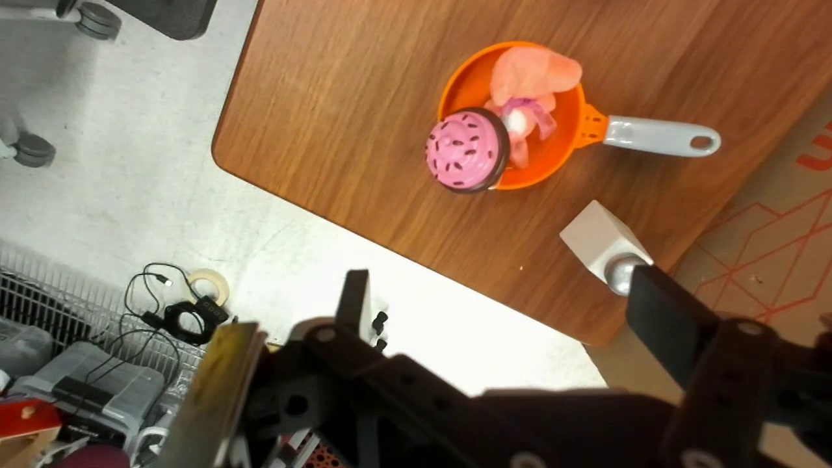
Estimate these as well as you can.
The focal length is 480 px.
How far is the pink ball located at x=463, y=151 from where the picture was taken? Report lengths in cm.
25.5 cm
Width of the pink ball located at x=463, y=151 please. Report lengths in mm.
46 mm
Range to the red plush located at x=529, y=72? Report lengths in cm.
26.2 cm
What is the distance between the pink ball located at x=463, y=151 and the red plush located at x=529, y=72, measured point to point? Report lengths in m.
0.058 m
